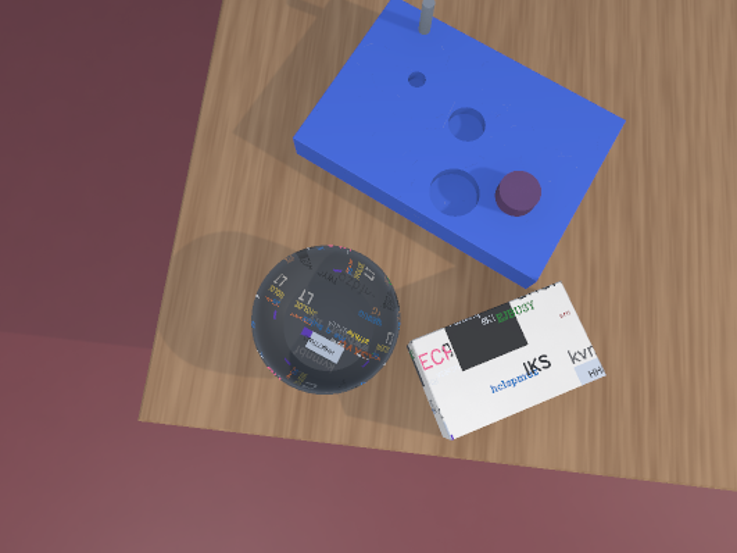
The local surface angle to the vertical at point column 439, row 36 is 90°.
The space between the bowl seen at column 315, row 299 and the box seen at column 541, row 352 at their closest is 0.9 cm.
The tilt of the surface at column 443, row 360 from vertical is 90°.
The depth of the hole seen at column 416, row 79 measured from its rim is 1.1 cm.
